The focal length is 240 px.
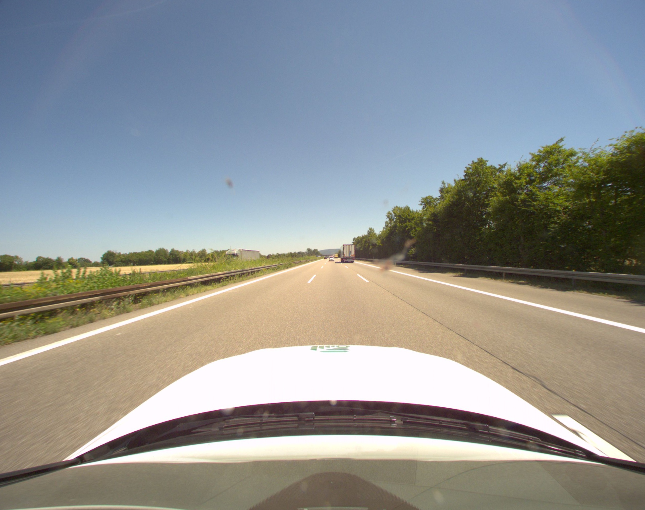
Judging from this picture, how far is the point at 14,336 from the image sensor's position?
15.0ft

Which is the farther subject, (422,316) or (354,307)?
(354,307)

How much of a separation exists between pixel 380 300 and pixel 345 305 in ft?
4.66

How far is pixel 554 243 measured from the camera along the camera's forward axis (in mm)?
13135

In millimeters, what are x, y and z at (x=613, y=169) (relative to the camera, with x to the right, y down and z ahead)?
(11673, -3385, 9851)

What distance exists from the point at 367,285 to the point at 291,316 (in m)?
6.93

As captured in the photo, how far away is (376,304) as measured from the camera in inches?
295

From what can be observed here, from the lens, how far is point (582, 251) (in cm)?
1186

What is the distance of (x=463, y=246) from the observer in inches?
855

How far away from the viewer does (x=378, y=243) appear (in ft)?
198

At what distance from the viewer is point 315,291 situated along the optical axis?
34.3 ft

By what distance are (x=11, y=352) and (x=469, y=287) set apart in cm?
1352

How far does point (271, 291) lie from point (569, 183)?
15.3m

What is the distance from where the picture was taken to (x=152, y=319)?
6.10 metres

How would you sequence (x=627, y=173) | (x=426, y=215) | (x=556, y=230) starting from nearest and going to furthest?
1. (x=627, y=173)
2. (x=556, y=230)
3. (x=426, y=215)

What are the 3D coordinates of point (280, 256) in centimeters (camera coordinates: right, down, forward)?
(-712, 40, 3722)

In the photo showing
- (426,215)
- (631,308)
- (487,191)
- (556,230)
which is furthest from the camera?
(426,215)

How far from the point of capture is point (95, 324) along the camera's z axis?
18.8 feet

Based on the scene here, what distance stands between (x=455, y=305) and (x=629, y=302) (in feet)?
17.0

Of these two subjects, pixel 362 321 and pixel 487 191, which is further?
pixel 487 191

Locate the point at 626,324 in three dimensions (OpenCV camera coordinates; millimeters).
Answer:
(6385, 1495, 5150)

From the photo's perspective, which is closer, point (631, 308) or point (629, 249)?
point (631, 308)

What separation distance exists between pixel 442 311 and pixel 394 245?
41.1 metres
